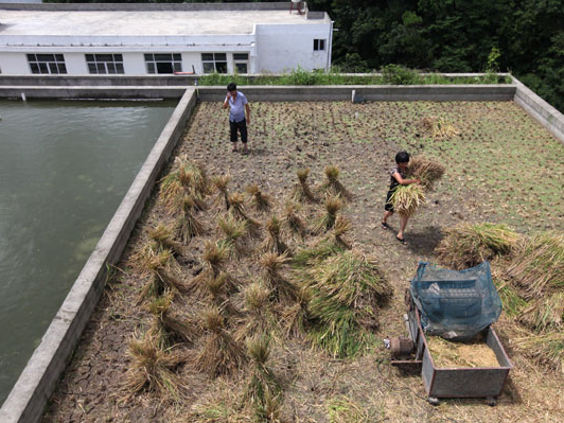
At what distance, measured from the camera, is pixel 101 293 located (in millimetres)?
5570

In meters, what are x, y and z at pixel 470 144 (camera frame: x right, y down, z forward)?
(3.97, -1.41, 9.47)

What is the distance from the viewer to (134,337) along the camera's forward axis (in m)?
4.91

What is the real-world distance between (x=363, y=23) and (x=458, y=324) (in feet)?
105

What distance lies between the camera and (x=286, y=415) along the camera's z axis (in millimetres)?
4215

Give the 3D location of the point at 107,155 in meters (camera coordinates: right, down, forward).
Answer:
(-3.76, -1.21, 9.67)

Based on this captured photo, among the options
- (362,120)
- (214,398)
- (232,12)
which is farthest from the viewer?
(232,12)

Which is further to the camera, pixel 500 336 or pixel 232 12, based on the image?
pixel 232 12

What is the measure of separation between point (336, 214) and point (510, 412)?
3.39m

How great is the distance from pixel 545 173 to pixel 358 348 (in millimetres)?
5796

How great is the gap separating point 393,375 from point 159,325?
99.2 inches

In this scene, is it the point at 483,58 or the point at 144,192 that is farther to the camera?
the point at 483,58

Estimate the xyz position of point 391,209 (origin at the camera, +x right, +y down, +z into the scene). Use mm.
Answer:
(1584, -31, 6477)

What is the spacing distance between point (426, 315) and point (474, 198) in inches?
142

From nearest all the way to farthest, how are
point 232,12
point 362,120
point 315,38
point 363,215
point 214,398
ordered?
point 214,398, point 363,215, point 362,120, point 315,38, point 232,12

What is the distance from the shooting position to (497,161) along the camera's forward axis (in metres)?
8.77

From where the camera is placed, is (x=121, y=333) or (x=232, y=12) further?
(x=232, y=12)

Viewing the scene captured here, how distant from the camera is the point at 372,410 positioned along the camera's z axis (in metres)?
4.26

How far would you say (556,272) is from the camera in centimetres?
541

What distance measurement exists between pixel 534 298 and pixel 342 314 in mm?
2352

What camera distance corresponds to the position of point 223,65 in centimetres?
2145

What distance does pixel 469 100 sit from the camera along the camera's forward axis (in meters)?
11.8

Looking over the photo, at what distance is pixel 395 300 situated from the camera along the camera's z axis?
5480 millimetres
